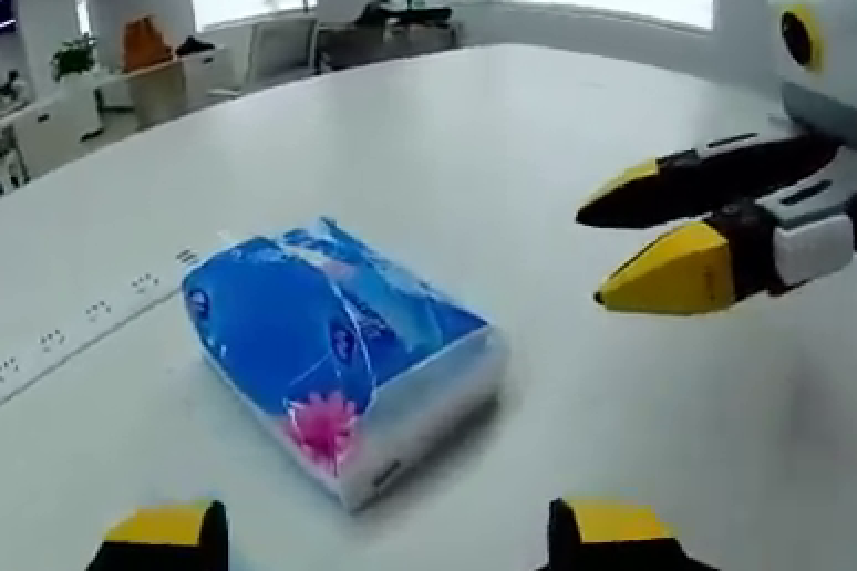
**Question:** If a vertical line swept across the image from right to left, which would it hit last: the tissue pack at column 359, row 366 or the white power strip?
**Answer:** the white power strip

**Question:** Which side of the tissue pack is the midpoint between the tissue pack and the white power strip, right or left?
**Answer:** left

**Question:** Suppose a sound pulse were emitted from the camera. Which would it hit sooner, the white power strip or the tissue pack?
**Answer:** the tissue pack

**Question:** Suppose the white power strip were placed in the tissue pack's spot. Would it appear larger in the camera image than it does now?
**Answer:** yes

